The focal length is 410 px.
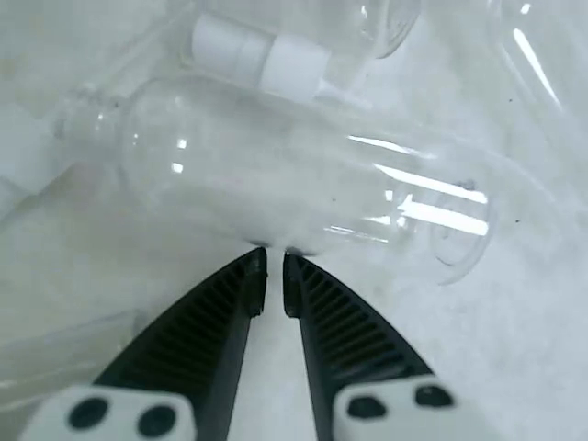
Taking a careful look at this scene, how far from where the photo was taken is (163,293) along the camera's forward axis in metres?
0.153

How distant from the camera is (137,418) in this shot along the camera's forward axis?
0.070 meters

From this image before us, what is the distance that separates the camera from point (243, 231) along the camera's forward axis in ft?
0.531

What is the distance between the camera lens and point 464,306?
17.4 cm

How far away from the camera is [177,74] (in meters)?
0.157

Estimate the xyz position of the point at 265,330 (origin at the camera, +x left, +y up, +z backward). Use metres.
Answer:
(0.014, -0.042, -0.160)

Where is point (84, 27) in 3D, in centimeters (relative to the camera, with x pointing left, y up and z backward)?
(7.8, 6.9, -14.8)

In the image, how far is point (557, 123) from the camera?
171 mm

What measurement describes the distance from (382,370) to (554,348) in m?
0.133

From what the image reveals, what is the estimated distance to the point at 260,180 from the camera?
158mm

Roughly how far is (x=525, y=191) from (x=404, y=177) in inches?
2.16

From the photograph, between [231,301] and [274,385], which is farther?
[274,385]

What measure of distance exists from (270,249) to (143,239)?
0.047 metres

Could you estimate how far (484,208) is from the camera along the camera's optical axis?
174 millimetres

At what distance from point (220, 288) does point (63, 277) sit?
0.067m

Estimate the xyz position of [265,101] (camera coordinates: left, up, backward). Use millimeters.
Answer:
(15, 46, -161)

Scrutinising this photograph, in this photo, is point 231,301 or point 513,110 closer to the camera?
point 231,301

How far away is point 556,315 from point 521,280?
22 millimetres

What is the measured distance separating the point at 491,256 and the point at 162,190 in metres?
0.137

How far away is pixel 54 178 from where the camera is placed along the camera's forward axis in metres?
0.148
